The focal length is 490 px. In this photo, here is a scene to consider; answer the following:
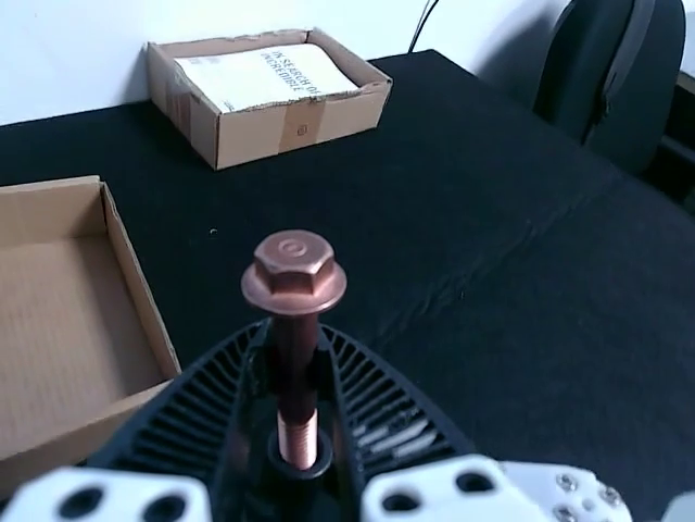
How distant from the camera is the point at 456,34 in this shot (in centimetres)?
67.6

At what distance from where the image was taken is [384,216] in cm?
40.0

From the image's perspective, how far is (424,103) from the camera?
55.9 centimetres

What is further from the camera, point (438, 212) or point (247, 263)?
point (438, 212)

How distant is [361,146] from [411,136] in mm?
64

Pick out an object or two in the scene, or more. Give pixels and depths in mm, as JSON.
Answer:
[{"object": "bolt", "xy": [293, 272], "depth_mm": 100}]

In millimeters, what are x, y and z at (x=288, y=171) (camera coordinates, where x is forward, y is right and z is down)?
(412, -51, -76)

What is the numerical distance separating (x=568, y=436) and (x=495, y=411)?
0.04m

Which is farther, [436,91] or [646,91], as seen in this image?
[646,91]

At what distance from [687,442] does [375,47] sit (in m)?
0.49

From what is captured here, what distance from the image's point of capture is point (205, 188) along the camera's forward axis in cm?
37.4

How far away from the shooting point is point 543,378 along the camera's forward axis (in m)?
0.32

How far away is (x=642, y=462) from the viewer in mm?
292

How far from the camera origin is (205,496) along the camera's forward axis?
0.242ft

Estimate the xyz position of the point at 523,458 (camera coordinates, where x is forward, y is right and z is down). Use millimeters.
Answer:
(277, 99, 111)

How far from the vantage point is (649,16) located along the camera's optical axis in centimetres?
75.2

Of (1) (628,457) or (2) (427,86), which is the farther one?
(2) (427,86)

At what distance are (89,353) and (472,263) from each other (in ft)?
0.88
